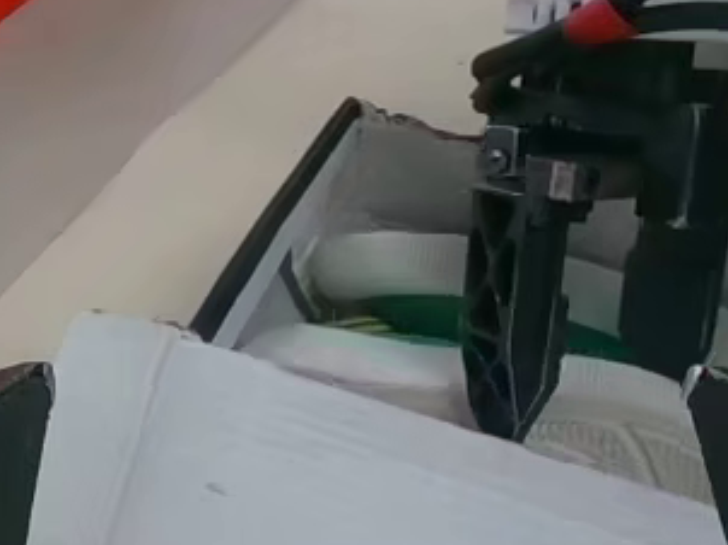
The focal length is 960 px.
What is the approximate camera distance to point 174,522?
0.834 feet

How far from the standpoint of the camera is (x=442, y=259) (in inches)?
12.41

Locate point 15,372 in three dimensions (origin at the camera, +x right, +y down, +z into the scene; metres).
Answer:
(-0.035, 0.010, 0.094)

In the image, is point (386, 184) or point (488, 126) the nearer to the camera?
point (488, 126)

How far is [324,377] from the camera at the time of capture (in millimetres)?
284

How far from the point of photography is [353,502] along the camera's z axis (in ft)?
0.796

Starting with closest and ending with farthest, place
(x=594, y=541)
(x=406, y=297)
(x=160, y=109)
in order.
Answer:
1. (x=594, y=541)
2. (x=406, y=297)
3. (x=160, y=109)

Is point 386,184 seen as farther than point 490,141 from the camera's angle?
Yes

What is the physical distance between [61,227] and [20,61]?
0.448ft

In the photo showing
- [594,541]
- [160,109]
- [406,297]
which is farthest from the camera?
[160,109]

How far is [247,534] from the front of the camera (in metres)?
0.248

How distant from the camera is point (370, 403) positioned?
0.246 metres

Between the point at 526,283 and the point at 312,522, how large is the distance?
83mm

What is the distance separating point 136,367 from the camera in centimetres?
26.2

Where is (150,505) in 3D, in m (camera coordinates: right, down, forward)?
(-0.059, 0.064, 0.257)

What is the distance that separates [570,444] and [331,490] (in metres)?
0.068

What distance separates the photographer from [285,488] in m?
0.248

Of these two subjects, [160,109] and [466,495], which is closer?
[466,495]

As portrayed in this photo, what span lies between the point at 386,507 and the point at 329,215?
11.4cm

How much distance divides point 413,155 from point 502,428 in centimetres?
10.7

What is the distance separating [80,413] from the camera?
26.3cm

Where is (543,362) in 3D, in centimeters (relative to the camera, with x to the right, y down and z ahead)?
(4.7, 2.4, 25.8)

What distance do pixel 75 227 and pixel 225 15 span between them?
0.163 m
